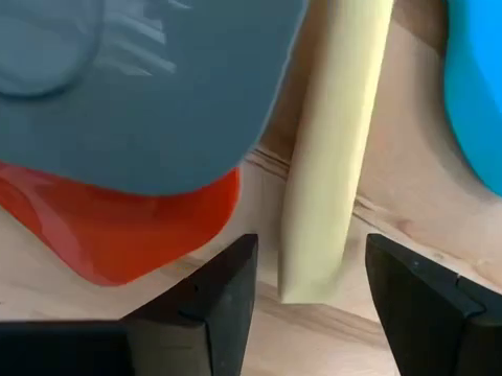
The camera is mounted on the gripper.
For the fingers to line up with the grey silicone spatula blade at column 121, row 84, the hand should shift 3.8 centimeters to the left.
